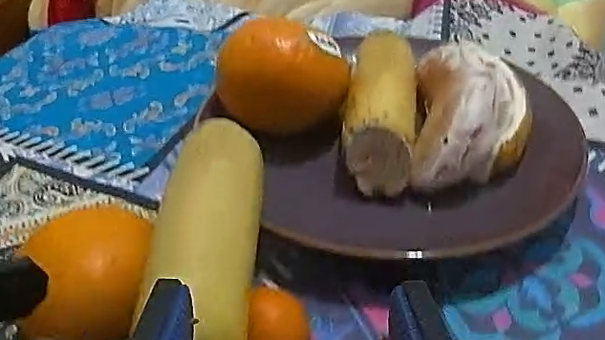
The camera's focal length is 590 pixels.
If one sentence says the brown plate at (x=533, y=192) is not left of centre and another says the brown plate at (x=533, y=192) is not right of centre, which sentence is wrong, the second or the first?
the second

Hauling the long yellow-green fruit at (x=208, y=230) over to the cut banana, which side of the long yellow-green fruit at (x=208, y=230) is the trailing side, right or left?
left

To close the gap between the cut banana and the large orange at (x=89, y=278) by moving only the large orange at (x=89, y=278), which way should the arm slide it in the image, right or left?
right

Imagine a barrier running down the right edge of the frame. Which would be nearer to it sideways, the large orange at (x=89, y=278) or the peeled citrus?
the peeled citrus

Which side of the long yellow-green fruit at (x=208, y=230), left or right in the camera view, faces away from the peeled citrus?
left

